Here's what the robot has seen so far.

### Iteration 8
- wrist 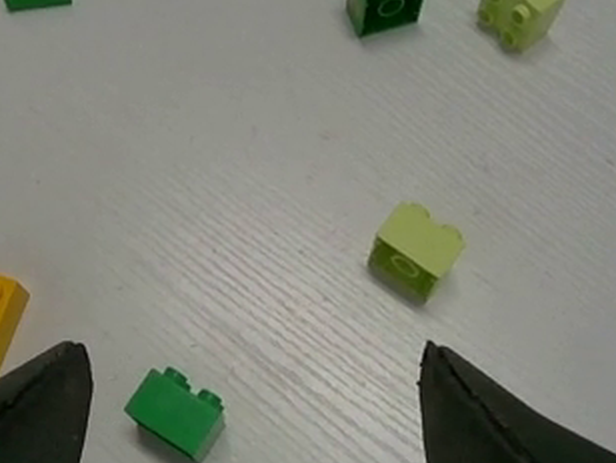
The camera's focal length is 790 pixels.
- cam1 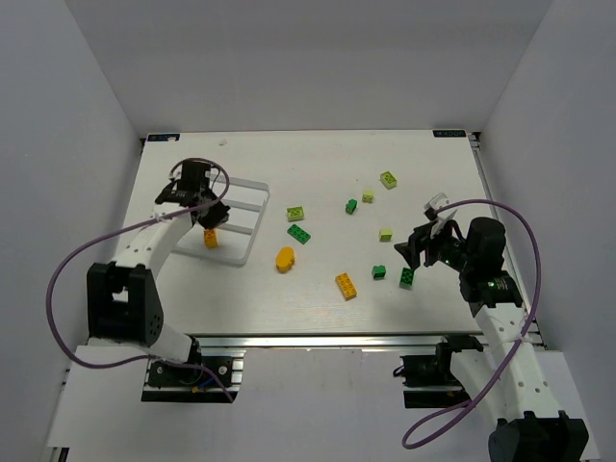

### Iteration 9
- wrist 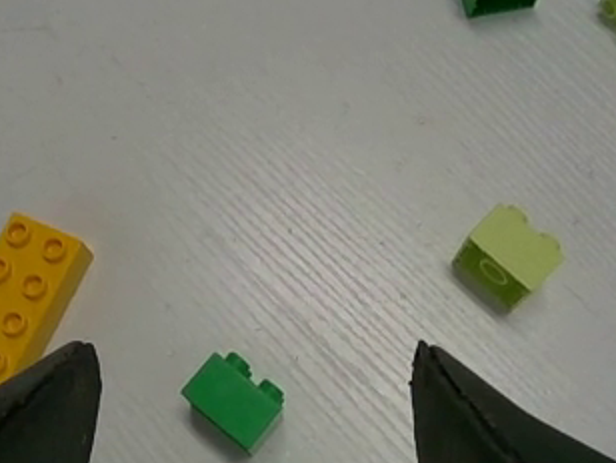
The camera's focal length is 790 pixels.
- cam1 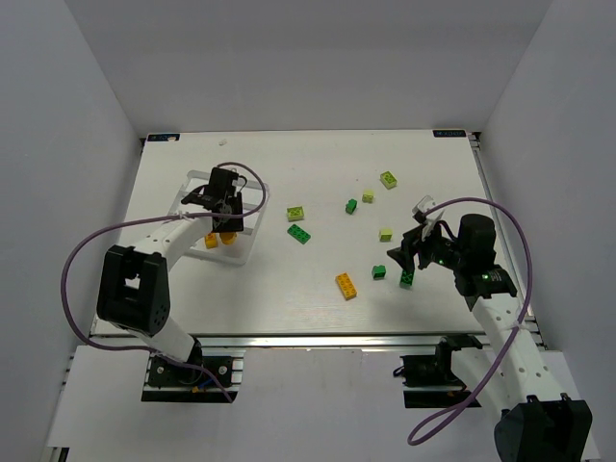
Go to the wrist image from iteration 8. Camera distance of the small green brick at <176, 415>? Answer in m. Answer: 0.294 meters
